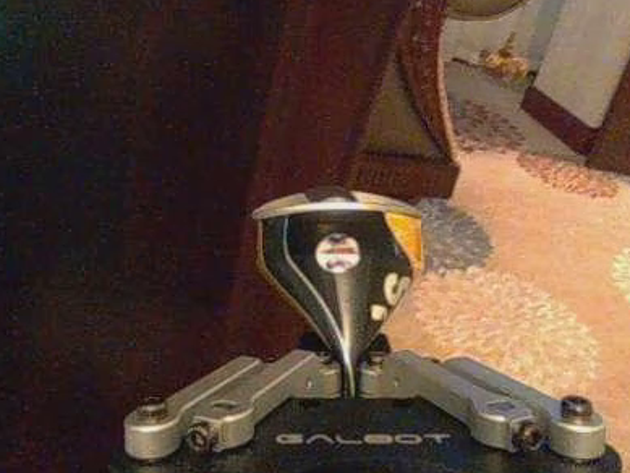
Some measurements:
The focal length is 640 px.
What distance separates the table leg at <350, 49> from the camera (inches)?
14 inches.

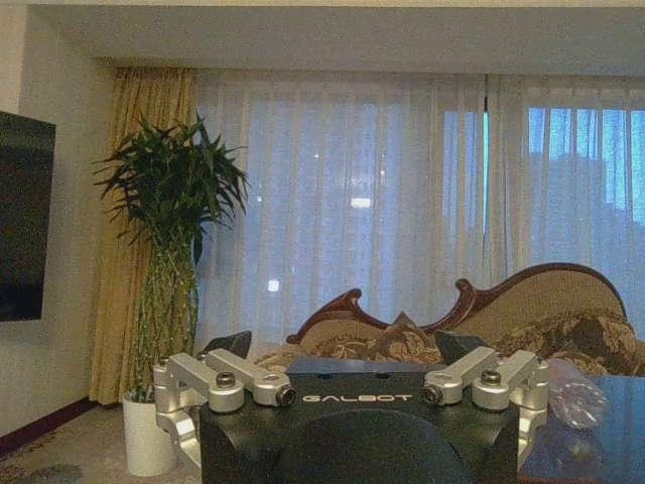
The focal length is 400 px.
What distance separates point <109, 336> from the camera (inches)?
103 inches.

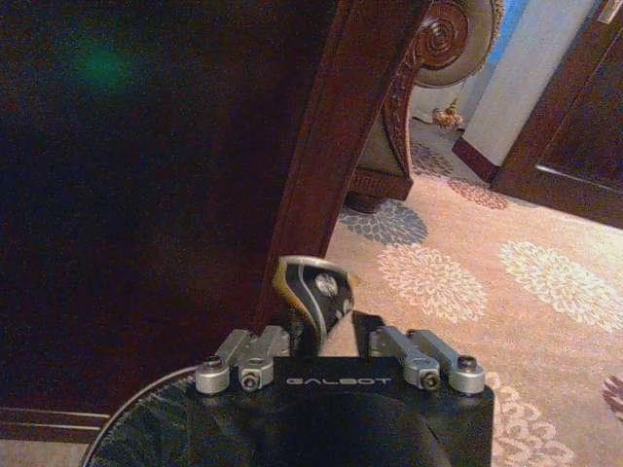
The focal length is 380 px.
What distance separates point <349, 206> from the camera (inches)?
51 inches.

